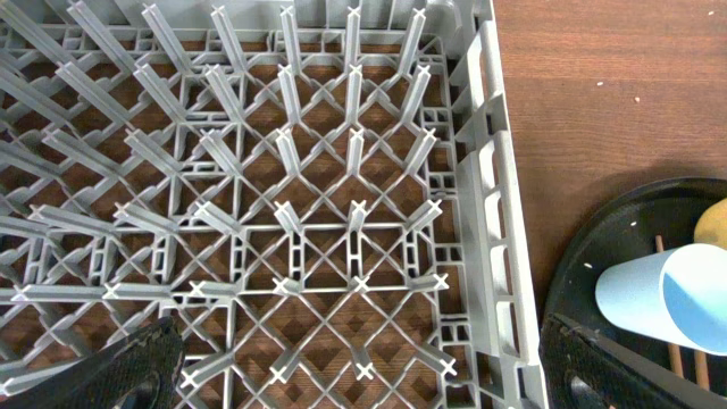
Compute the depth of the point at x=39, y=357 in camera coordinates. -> Its depth is about 11.6in.
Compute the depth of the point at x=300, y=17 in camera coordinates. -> Its depth is about 14.6in.
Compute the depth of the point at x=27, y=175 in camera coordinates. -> Its depth is about 12.9in.
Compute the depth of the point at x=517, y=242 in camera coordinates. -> Its depth is about 9.8in.
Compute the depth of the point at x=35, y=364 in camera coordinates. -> Its depth is about 11.5in.
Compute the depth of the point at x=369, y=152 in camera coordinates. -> Its depth is about 13.9in.
